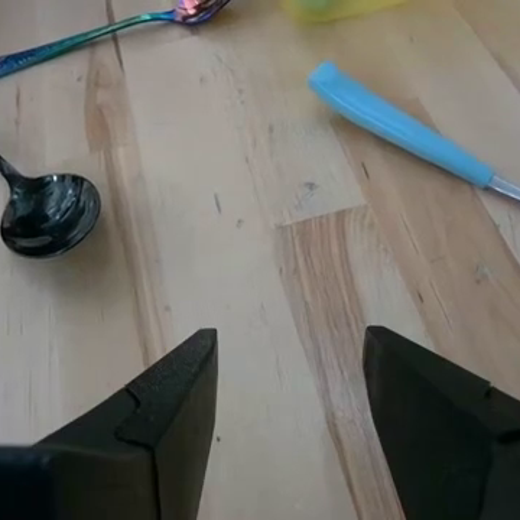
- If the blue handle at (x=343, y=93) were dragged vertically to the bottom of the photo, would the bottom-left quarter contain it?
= no
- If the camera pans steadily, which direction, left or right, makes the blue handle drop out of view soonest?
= left
